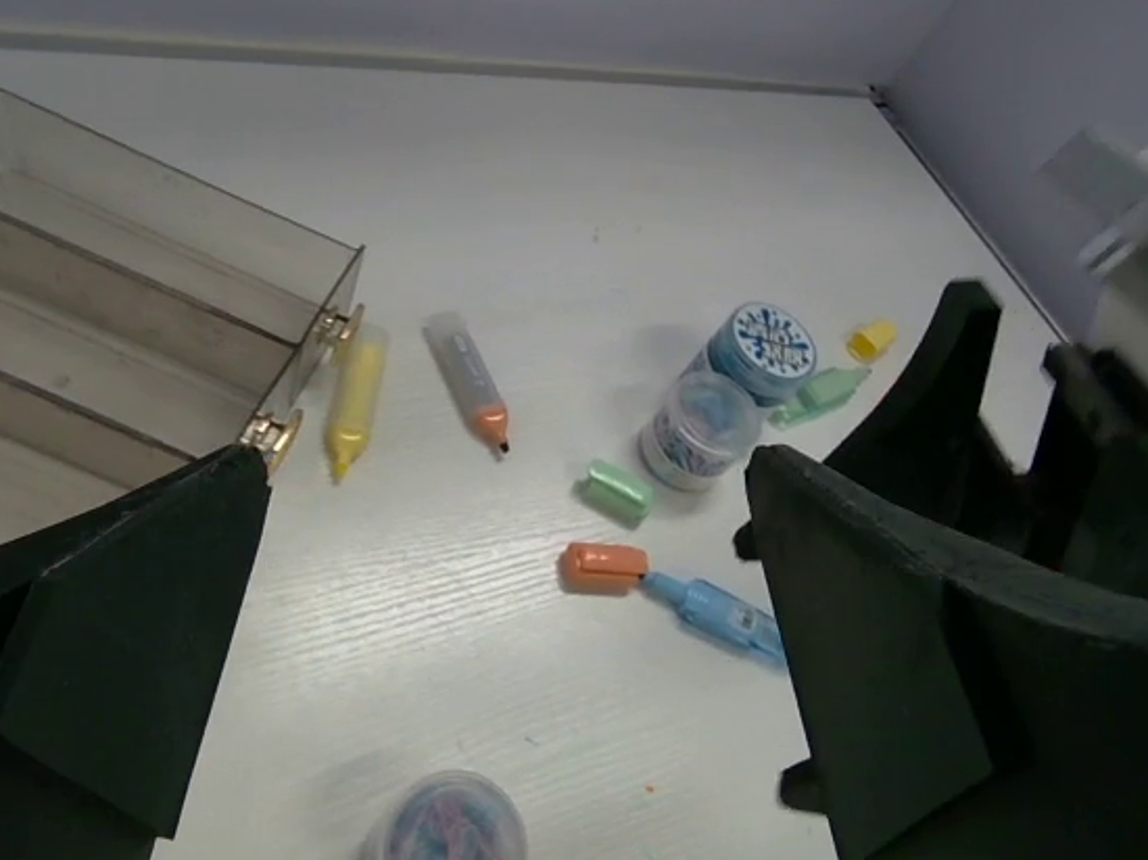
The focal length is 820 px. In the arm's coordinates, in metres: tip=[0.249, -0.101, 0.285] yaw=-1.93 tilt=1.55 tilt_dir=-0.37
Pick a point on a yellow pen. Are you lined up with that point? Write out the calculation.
Yellow pen: pixel (366, 357)
Going straight down, the gripper lands at: (322, 779)
Offset right in the image ≈ -0.009 m, after correcting for the viewing angle (in raw pixels, the point is right of the landing spot)
Offset up in the image ≈ 0.224 m
Image right, in the arm's axes = (cos(yaw), sin(yaw)) = (cos(-1.93), sin(-1.93)) = (-0.352, -0.936)
Image up, in the arm's axes = (-sin(yaw), cos(yaw)) = (0.936, -0.352)
Move = offset right × image right + offset up × image up = -0.009 × (-0.352, -0.936) + 0.224 × (0.936, -0.352) = (0.213, -0.070) m
Goal = tip + move = (0.249, -0.101) + (0.213, -0.070) = (0.462, -0.171) m
Distance to move = √(0.213² + (-0.070)²) = 0.224 m
Lined up (within 0.02 m)? 0.224 ≥ 0.02, so no
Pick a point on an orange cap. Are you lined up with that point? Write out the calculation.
Orange cap: pixel (606, 568)
Going straight down, the gripper lands at: (322, 779)
Offset right in the image ≈ 0.136 m
Offset up in the image ≈ 0.111 m
Image right, in the arm's axes = (cos(yaw), sin(yaw)) = (cos(-1.93), sin(-1.93)) = (-0.352, -0.936)
Image up, in the arm's axes = (-sin(yaw), cos(yaw)) = (0.936, -0.352)
Move = offset right × image right + offset up × image up = 0.136 × (-0.352, -0.936) + 0.111 × (0.936, -0.352) = (0.056, -0.166) m
Goal = tip + move = (0.249, -0.101) + (0.056, -0.166) = (0.305, -0.267) m
Distance to move = √(0.056² + (-0.166)²) = 0.175 m
Lined up (within 0.02 m)? 0.175 ≥ 0.02, so no
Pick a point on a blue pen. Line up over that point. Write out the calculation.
Blue pen: pixel (704, 608)
Going straight down, the gripper lands at: (322, 779)
Offset right in the image ≈ 0.197 m
Offset up in the image ≈ 0.096 m
Image right, in the arm's axes = (cos(yaw), sin(yaw)) = (cos(-1.93), sin(-1.93)) = (-0.352, -0.936)
Image up, in the arm's axes = (-sin(yaw), cos(yaw)) = (0.936, -0.352)
Move = offset right × image right + offset up × image up = 0.197 × (-0.352, -0.936) + 0.096 × (0.936, -0.352) = (0.021, -0.218) m
Goal = tip + move = (0.249, -0.101) + (0.021, -0.218) = (0.270, -0.319) m
Distance to move = √(0.021² + (-0.218)²) = 0.219 m
Lined up to begin with (within 0.02 m)? 0.219 ≥ 0.02, so no
